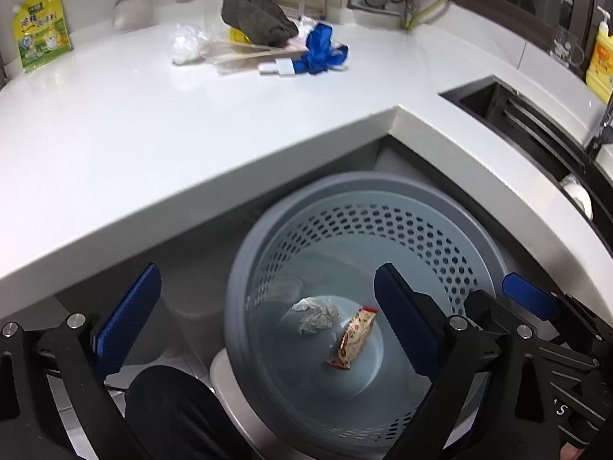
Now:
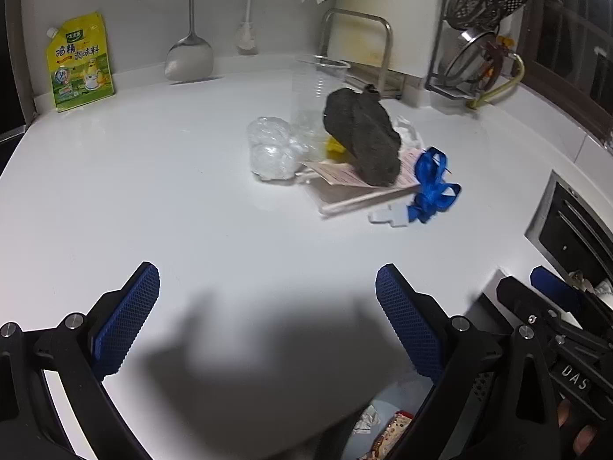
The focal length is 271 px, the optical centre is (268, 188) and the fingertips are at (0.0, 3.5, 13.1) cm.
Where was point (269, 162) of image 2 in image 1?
[179, 47]
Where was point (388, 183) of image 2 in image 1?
[276, 48]
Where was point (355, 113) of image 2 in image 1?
[240, 3]
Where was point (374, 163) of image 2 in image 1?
[254, 28]
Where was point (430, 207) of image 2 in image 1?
[316, 62]
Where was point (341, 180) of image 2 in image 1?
[233, 49]
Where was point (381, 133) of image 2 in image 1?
[262, 12]
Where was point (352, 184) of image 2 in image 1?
[241, 50]
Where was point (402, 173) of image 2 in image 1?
[293, 45]
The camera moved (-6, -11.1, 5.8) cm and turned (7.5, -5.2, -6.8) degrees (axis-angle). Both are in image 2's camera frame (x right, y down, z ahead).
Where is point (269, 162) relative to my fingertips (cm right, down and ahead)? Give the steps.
In image 1: (179, 47)
Lens distortion: too large to triangulate
Depth ≈ 23.9 cm
Right of the camera = (x - centre x) · depth / focal length = (269 - 268) · 23.9 / 271 = 0.1 cm
Down from the camera = (y - centre y) · depth / focal length = (162 - 188) · 23.9 / 271 = -2.3 cm
From the fingertips = (right, down, depth) - fingertips = (0.1, -2.3, 23.9) - (0.0, 3.5, 13.1) = (0.1, -5.8, 10.8) cm
Would the fingertips close on that exact spot? no
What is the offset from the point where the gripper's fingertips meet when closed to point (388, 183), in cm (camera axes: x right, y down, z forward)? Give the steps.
In image 1: (276, 48)
Lens distortion: too large to triangulate
Depth ≈ 21.6 cm
Right of the camera ≈ 10.3 cm
Down from the camera ≈ -0.5 cm
From the fingertips = (right, down, depth) - fingertips = (10.3, -0.5, 21.6) - (0.0, 3.5, 13.1) = (10.3, -4.0, 8.5) cm
Would the fingertips close on that exact spot? no
